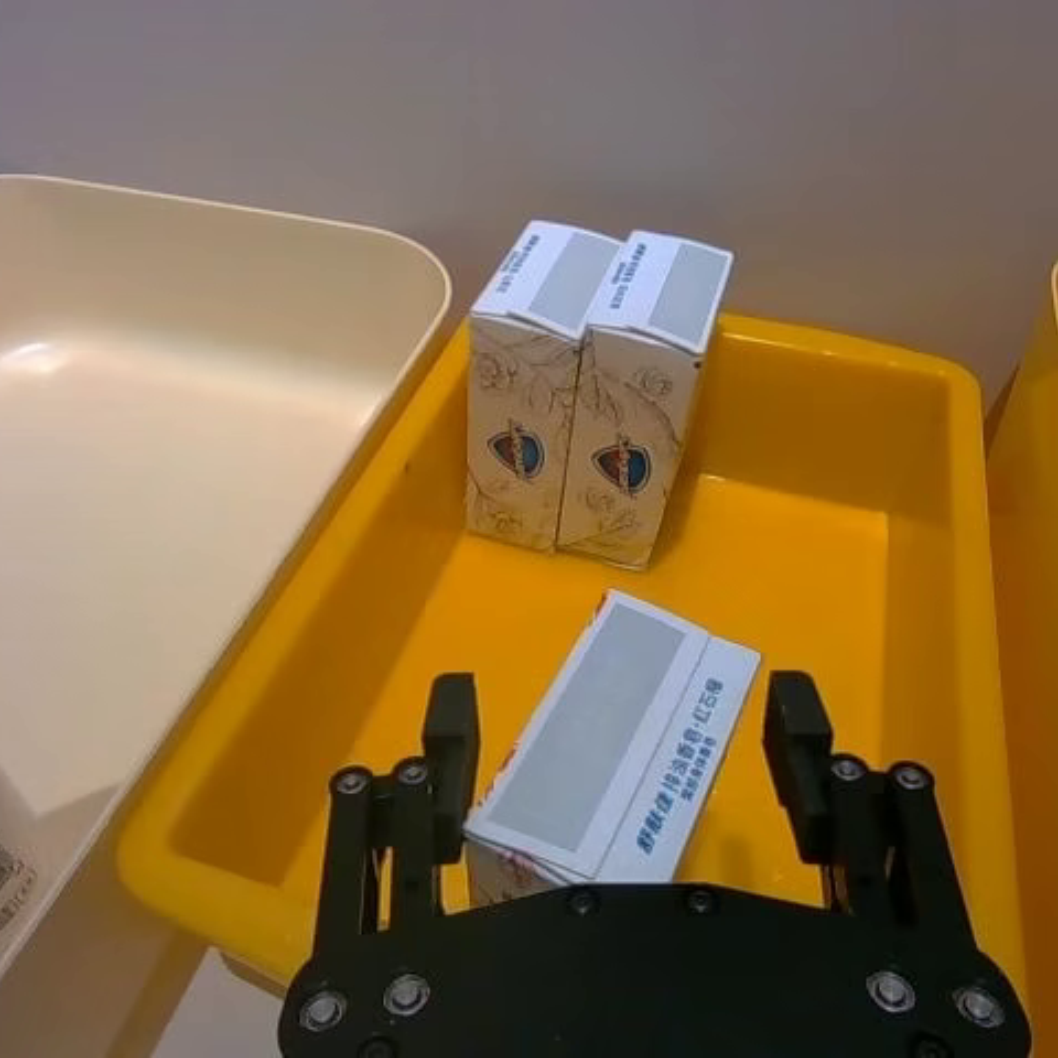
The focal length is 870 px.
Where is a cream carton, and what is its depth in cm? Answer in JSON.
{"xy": [530, 309], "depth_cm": 25.5}
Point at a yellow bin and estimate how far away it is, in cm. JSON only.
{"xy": [823, 541], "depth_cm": 33.4}
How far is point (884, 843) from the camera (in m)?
0.139
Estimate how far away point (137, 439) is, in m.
0.365
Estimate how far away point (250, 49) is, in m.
0.303
